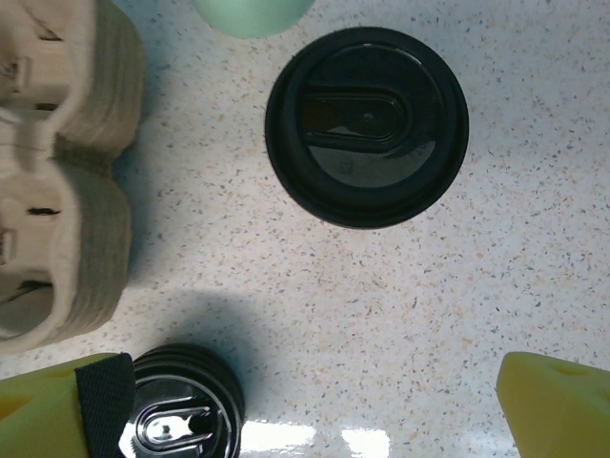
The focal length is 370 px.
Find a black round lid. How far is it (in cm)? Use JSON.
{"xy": [367, 119], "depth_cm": 15.1}
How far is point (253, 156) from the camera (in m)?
0.276
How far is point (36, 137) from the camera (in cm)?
18.8
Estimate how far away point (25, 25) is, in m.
0.223
